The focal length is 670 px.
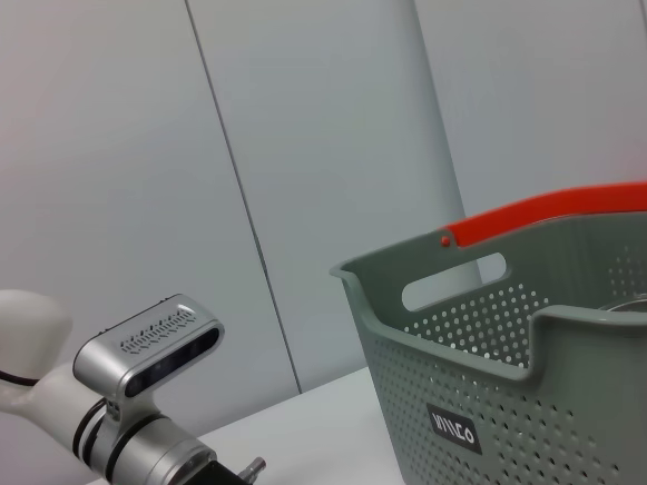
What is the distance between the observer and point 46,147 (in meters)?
0.759

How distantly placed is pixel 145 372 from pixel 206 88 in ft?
1.514

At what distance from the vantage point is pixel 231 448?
74.6cm

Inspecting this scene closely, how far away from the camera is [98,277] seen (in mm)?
788

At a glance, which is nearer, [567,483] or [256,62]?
[567,483]

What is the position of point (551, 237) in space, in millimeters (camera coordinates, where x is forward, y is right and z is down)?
(626, 211, -5)

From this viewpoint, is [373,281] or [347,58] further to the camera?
[347,58]

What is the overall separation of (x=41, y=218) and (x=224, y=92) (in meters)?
0.257

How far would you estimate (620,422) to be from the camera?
0.933 feet

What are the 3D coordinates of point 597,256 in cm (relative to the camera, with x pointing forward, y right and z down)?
(60.9, 24.6, 1.3)

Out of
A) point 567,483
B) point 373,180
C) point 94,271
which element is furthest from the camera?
point 373,180

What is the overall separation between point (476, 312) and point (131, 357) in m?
0.319

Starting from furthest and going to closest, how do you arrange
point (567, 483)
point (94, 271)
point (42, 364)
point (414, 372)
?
point (94, 271), point (42, 364), point (414, 372), point (567, 483)

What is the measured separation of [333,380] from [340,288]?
0.412 ft

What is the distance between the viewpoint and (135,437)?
0.469 m

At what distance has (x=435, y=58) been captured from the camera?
88.0cm

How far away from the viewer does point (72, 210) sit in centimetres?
77.3

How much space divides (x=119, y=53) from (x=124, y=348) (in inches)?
17.45

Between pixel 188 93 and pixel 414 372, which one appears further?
pixel 188 93

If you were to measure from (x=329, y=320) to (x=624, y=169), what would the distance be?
416 mm

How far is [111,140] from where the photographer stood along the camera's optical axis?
782 millimetres

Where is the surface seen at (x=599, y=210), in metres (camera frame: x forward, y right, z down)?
(0.596, 0.243, -0.028)

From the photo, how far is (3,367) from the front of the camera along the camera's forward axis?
0.520 m
